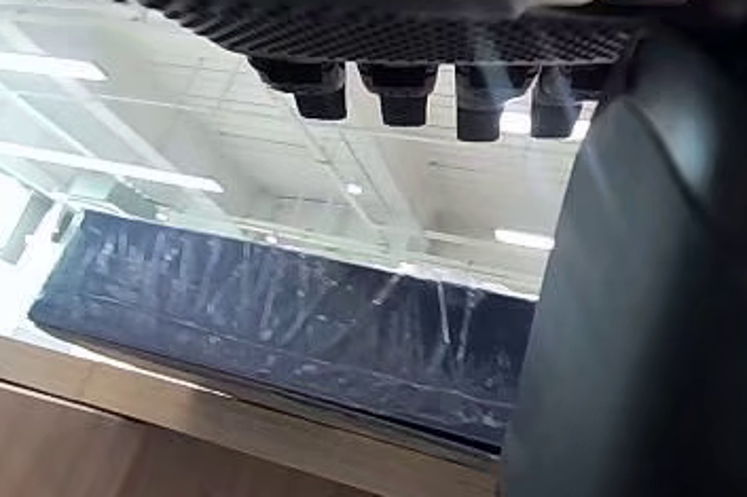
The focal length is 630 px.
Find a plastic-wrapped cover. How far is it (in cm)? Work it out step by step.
Pixel: (420, 354)
Endpoints: (265, 382), (299, 254)
Apparent size = sqrt((299 - 265)**2 + (382 - 254)**2) = 132 px
Actual size ~ 3.4 cm
Distance from the camera = focal length * actual size / apparent size = 630 * 3.4 / 132 = 16.2 cm
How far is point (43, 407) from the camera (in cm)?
21.7
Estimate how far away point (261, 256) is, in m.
0.170
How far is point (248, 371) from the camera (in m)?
0.152
